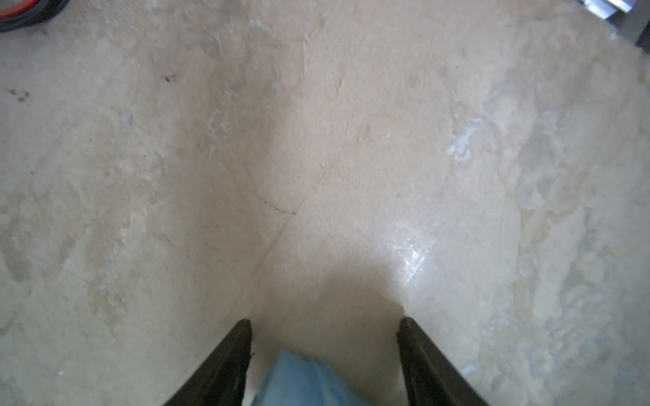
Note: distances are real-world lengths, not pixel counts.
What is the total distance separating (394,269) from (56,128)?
5.98 inches

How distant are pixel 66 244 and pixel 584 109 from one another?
0.225 meters

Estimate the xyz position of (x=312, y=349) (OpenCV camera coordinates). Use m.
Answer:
(-0.005, 0.059, 0.097)

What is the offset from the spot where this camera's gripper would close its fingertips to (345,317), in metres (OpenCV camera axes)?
(0.009, -0.005, 0.001)

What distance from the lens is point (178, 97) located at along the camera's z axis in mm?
95

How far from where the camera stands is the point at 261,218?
3.80 inches

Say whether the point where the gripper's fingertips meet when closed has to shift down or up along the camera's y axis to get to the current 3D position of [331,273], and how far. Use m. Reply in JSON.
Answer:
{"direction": "up", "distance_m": 0.022}

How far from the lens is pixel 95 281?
0.098 meters

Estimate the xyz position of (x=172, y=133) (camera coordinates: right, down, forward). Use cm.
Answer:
(-6.3, -2.7, 9.5)

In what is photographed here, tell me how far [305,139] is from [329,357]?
86 mm

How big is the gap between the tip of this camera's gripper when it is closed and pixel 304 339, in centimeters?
1.0

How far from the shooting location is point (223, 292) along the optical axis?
98mm

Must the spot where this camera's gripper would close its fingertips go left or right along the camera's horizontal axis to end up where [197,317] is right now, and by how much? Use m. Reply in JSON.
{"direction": "left", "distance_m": 0.055}

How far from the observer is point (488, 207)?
0.095 m

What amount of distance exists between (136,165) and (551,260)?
0.179 m

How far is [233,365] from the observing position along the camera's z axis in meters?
0.077

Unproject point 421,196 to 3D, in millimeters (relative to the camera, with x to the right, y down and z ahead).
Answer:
(41, -2, 95)

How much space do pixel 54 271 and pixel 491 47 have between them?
204 mm

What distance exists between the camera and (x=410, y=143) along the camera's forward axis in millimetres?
95

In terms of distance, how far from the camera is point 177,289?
0.321 feet

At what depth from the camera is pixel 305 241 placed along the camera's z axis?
96mm

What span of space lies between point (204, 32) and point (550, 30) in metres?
0.142
